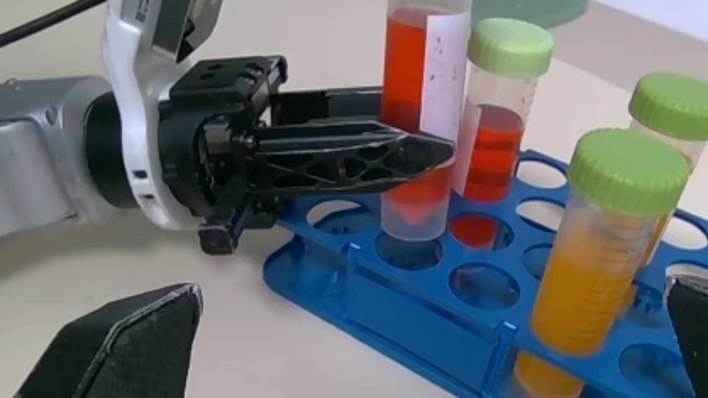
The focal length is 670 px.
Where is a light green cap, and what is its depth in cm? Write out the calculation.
Location: (630, 173)
Edges: (572, 156), (683, 187)
Span in the image = sqrt((683 - 572)**2 + (187 - 156)**2) = 115 px
Physical span ~ 3.3 cm
Distance from the camera = focal length * physical span / span in the image = 670 * 3.3 / 115 = 19.2 cm
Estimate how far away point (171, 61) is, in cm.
24.1
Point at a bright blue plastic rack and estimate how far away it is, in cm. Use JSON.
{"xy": [442, 305], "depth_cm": 25.9}
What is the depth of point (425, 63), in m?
0.231
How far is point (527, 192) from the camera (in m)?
0.325
